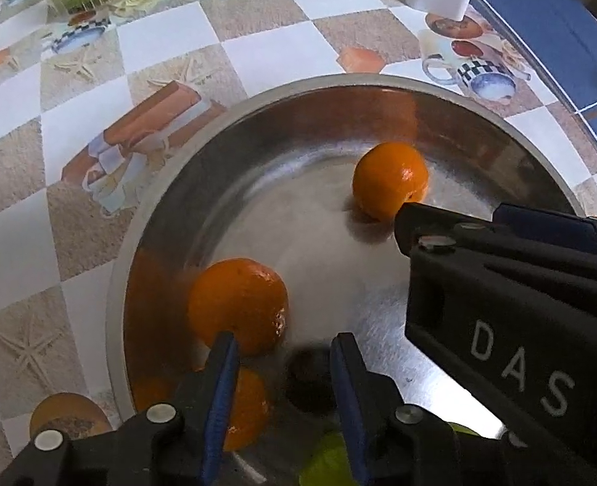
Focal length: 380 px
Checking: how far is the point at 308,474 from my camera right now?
~125 mm
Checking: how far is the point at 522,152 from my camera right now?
~171 mm
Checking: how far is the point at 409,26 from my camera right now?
~241 mm
